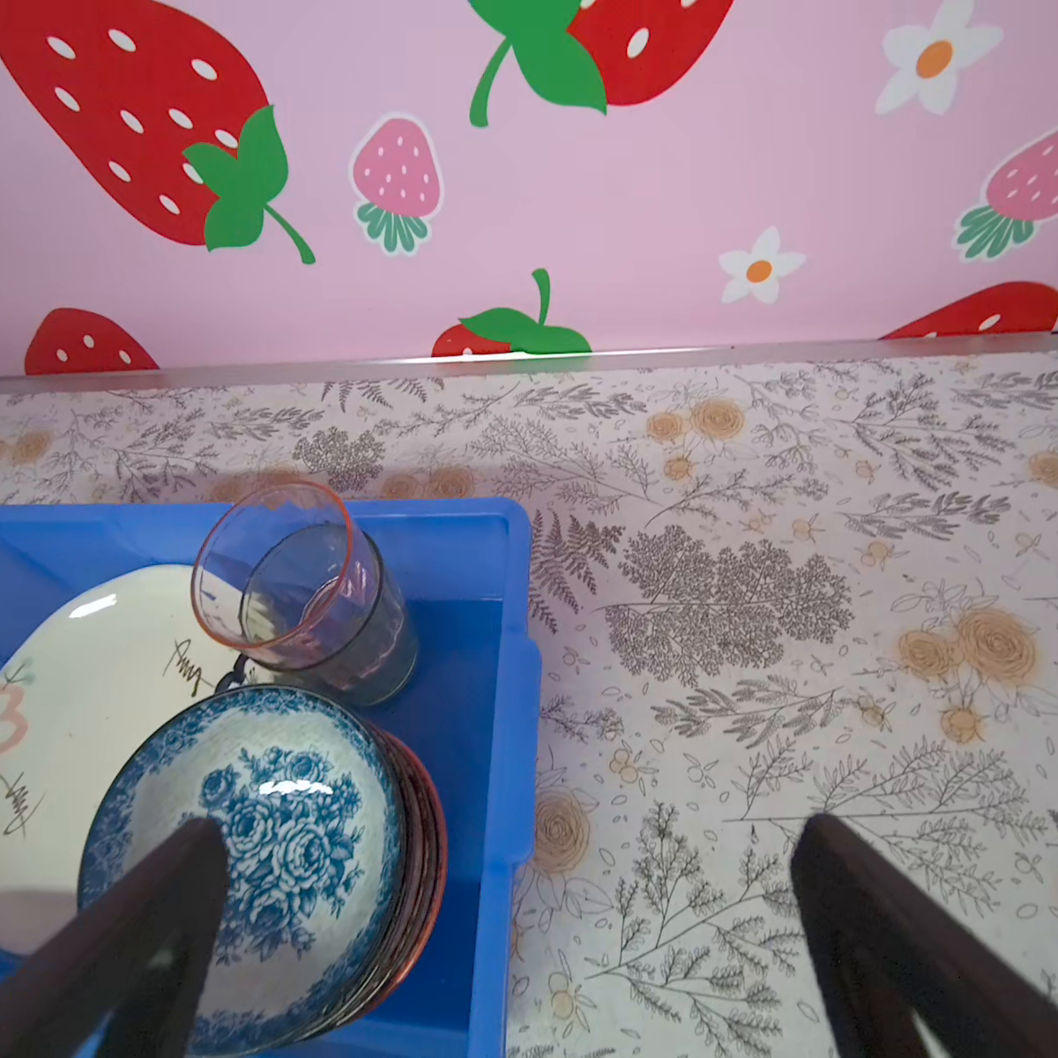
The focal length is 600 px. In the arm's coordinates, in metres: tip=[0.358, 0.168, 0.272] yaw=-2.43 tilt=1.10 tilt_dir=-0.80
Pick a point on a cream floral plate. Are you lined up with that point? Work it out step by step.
Cream floral plate: at (117, 659)
Spot straight below the gripper: (570, 938)
Error right in the image ≈ -0.278 m
Error up in the image ≈ 0.142 m
Image right, in the arm's axes = (cos(yaw), sin(yaw)) = (cos(-2.43), sin(-2.43)) = (-0.757, -0.653)
Image up, in the arm's axes = (-sin(yaw), cos(yaw)) = (0.653, -0.757)
Move = error right × image right + error up × image up = -0.278 × (-0.757, -0.653) + 0.142 × (0.653, -0.757) = (0.303, 0.074) m
Target = tip + move = (0.358, 0.168) + (0.303, 0.074) = (0.661, 0.242) m
Length of the move = √(0.303² + 0.074²) = 0.312 m
Lined up (within 0.02 m)? 0.312 ≥ 0.02, so no
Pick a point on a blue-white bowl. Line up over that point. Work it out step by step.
Blue-white bowl: at (264, 758)
Spot straight below the gripper: (570, 938)
Error right in the image ≈ -0.133 m
Error up in the image ≈ 0.063 m
Image right, in the arm's axes = (cos(yaw), sin(yaw)) = (cos(-2.43), sin(-2.43)) = (-0.757, -0.653)
Image up, in the arm's axes = (-sin(yaw), cos(yaw)) = (0.653, -0.757)
Move = error right × image right + error up × image up = -0.133 × (-0.757, -0.653) + 0.063 × (0.653, -0.757) = (0.142, 0.039) m
Target = tip + move = (0.358, 0.168) + (0.142, 0.039) = (0.500, 0.207) m
Length of the move = √(0.142² + 0.039²) = 0.147 m
Lined up to begin with (within 0.02 m)? 0.147 ≥ 0.02, so no
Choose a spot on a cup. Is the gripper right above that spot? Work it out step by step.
Cup: at (264, 545)
Spot straight below the gripper: (570, 938)
Error right in the image ≈ -0.154 m
Error up in the image ≈ 0.169 m
Image right, in the arm's axes = (cos(yaw), sin(yaw)) = (cos(-2.43), sin(-2.43)) = (-0.757, -0.653)
Image up, in the arm's axes = (-sin(yaw), cos(yaw)) = (0.653, -0.757)
Move = error right × image right + error up × image up = -0.154 × (-0.757, -0.653) + 0.169 × (0.653, -0.757) = (0.227, -0.027) m
Target = tip + move = (0.358, 0.168) + (0.227, -0.027) = (0.585, 0.141) m
Length of the move = √(0.227² + (-0.027)²) = 0.229 m
Lined up (within 0.02 m)? 0.229 ≥ 0.02, so no
